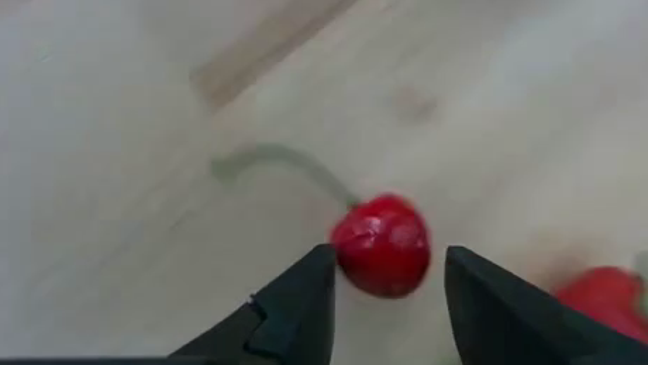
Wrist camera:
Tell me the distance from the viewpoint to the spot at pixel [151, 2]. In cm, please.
10.7 centimetres
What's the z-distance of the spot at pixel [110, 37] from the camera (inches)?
4.1 inches
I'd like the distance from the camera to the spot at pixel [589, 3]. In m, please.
0.136 metres
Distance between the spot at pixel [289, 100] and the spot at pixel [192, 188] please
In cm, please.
3.2 centimetres
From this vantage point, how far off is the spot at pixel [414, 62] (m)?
0.124 metres
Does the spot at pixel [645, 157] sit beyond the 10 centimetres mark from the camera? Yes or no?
yes
